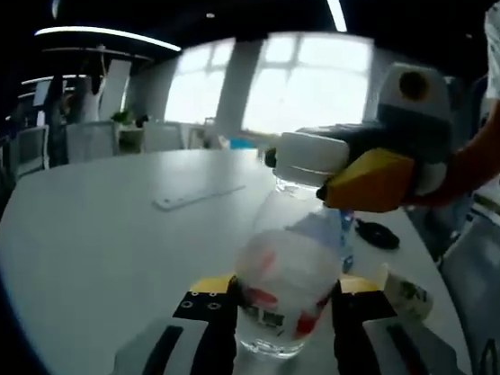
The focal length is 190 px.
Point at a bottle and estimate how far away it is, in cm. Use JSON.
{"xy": [289, 266], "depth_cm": 8.3}
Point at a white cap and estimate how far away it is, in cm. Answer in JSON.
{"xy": [308, 158], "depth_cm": 7.8}
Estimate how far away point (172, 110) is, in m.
3.346
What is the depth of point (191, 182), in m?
0.519
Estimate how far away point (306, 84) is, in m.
2.386
